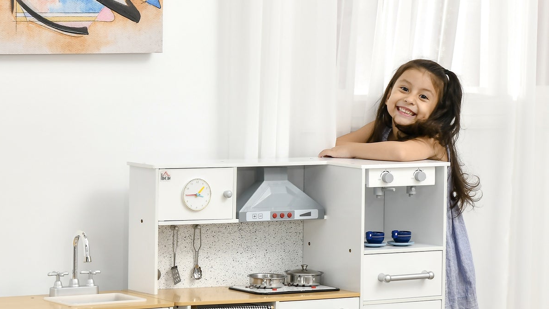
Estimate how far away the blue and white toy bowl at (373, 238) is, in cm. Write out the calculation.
Edge pixels: (365, 237), (384, 237)
Physical size: about 6.3 cm
Size in the image = 384 - 365 = 19 px
Focal length: about 1920 px
Depth = focal length * physical size / size in the image = 1920 * 6.3 / 19 = 636.6 cm
